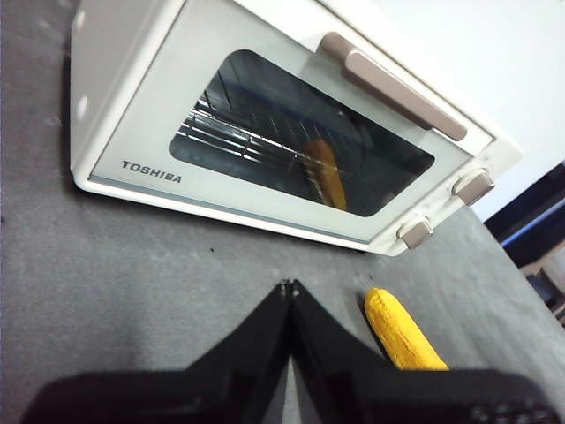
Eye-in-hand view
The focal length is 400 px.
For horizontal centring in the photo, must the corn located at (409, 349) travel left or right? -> Left
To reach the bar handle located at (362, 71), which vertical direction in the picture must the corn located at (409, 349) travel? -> Up
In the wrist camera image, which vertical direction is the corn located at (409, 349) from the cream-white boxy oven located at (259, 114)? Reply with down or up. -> Down
